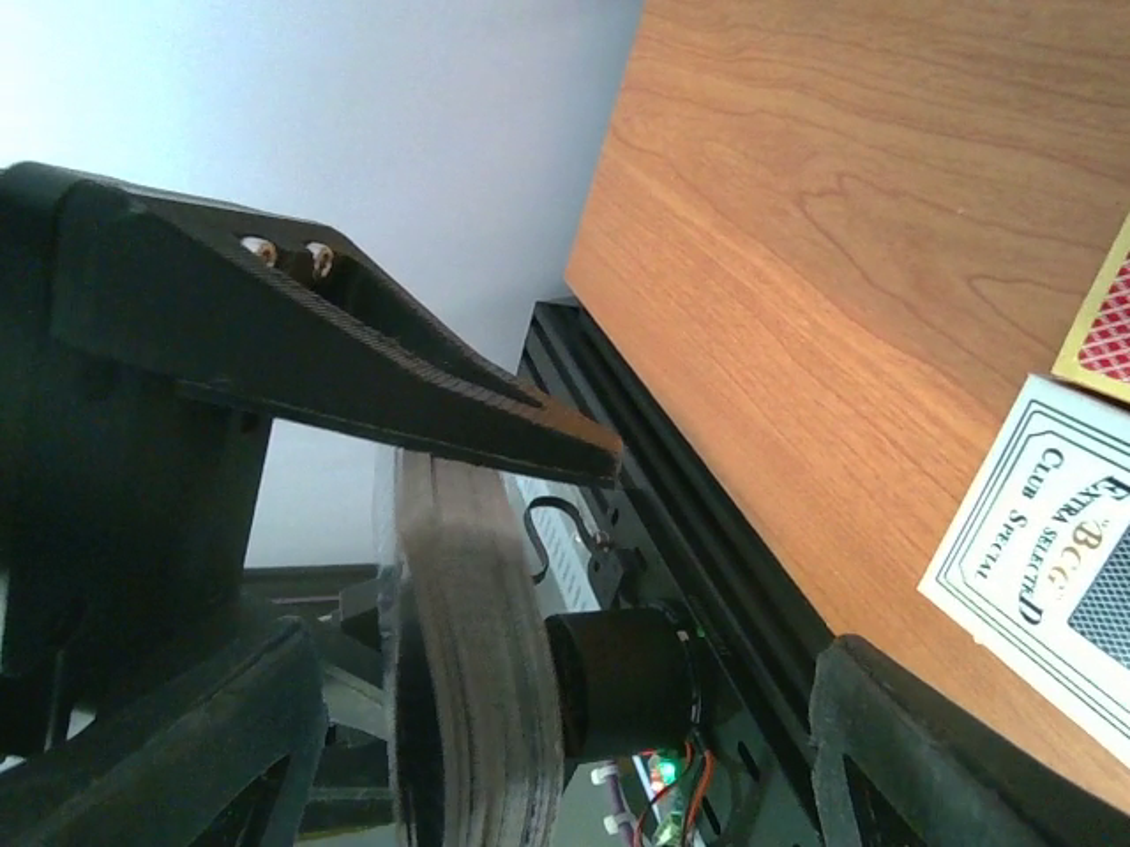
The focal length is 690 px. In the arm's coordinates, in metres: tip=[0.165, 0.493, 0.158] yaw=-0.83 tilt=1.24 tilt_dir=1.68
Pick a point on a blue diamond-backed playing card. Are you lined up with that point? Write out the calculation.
Blue diamond-backed playing card: at (1030, 569)
Where the gripper would land, going straight down: (1125, 621)
Gap right in the image ≈ -0.018 m
Gap up in the image ≈ 0.010 m
Image right, in the arm's axes = (cos(yaw), sin(yaw)) = (cos(-0.83), sin(-0.83)) = (0.675, -0.738)
Image up, in the arm's axes = (-sin(yaw), cos(yaw)) = (0.738, 0.675)
Move = gap right * image right + gap up * image up = -0.018 * (0.675, -0.738) + 0.010 * (0.738, 0.675) = (-0.005, 0.020) m
Target = tip + move = (0.165, 0.493) + (-0.005, 0.020) = (0.160, 0.513) m
Distance to move = sqrt((-0.005)^2 + 0.020^2) = 0.021 m
Lined up (within 0.02 m)? 0.021 >= 0.02, so no
